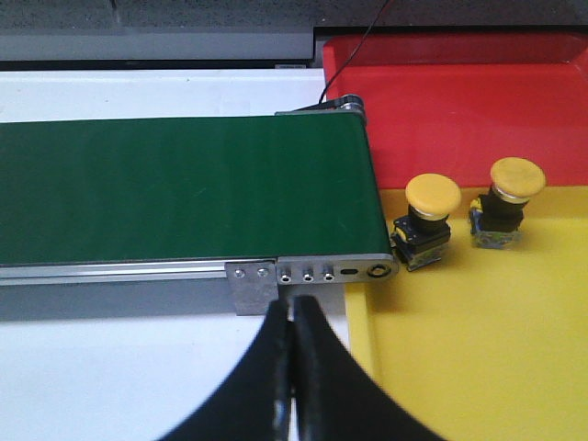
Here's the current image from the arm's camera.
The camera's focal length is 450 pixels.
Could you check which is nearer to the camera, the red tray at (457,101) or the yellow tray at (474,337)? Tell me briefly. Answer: That's the yellow tray.
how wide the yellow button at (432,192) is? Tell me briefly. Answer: Somewhere near 3.7 centimeters.
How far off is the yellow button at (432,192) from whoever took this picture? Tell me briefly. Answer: Roughly 31.8 centimeters from the viewpoint.
